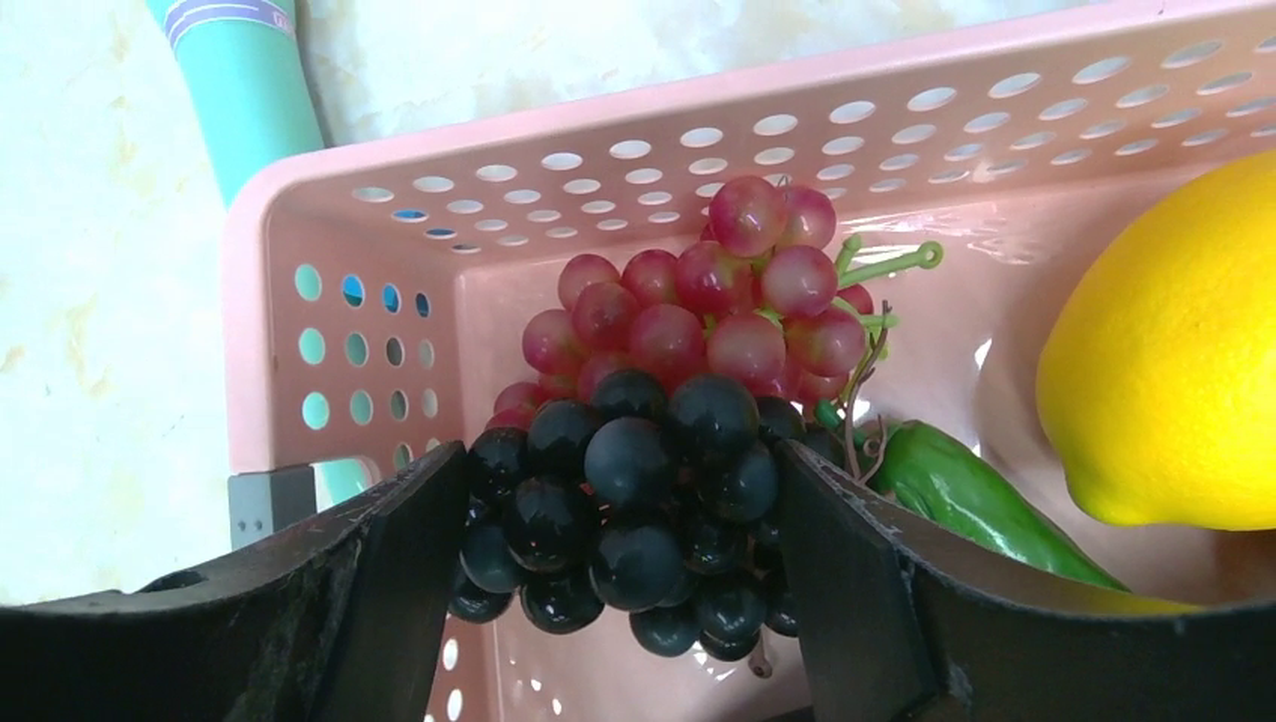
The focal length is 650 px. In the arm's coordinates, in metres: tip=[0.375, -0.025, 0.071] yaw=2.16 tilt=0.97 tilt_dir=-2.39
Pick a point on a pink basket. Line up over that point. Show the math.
Pink basket: pixel (990, 139)
Going straight down, the gripper lands at: (621, 455)
Offset right in the picture ≈ 0.084 m
Offset up in the picture ≈ 0.073 m
Picture right, in the arm's axes = (cos(yaw), sin(yaw)) = (cos(2.16), sin(2.16)) = (-0.556, 0.831)
Picture up, in the arm's axes = (-sin(yaw), cos(yaw)) = (-0.831, -0.556)
Move = offset right * picture right + offset up * picture up = 0.084 * (-0.556, 0.831) + 0.073 * (-0.831, -0.556) = (-0.107, 0.029) m
New position = tip + move = (0.375, -0.025) + (-0.107, 0.029) = (0.268, 0.004) m
Length of the move = sqrt((-0.107)^2 + 0.029^2) = 0.111 m
Already lined up (within 0.02 m)? 0.111 >= 0.02, so no
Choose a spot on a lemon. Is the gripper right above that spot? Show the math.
Lemon: pixel (1157, 354)
Going straight down, the gripper lands at: (621, 455)
Offset right in the picture ≈ 0.109 m
Offset up in the picture ≈ 0.021 m
Picture right, in the arm's axes = (cos(yaw), sin(yaw)) = (cos(2.16), sin(2.16)) = (-0.556, 0.831)
Picture up, in the arm's axes = (-sin(yaw), cos(yaw)) = (-0.831, -0.556)
Move = offset right * picture right + offset up * picture up = 0.109 * (-0.556, 0.831) + 0.021 * (-0.831, -0.556) = (-0.078, 0.079) m
New position = tip + move = (0.375, -0.025) + (-0.078, 0.079) = (0.297, 0.054) m
Length of the move = sqrt((-0.078)^2 + 0.079^2) = 0.111 m
Lined up (within 0.02 m)? 0.111 >= 0.02, so no
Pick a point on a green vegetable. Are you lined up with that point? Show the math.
Green vegetable: pixel (945, 485)
Going straight down, the gripper lands at: (621, 455)
Offset right in the picture ≈ 0.075 m
Offset up in the picture ≈ -0.008 m
Picture right, in the arm's axes = (cos(yaw), sin(yaw)) = (cos(2.16), sin(2.16)) = (-0.556, 0.831)
Picture up, in the arm's axes = (-sin(yaw), cos(yaw)) = (-0.831, -0.556)
Move = offset right * picture right + offset up * picture up = 0.075 * (-0.556, 0.831) + (-0.008) * (-0.831, -0.556) = (-0.035, 0.067) m
New position = tip + move = (0.375, -0.025) + (-0.035, 0.067) = (0.340, 0.042) m
Length of the move = sqrt((-0.035)^2 + 0.067^2) = 0.076 m
Lined up (within 0.02 m)? 0.076 >= 0.02, so no
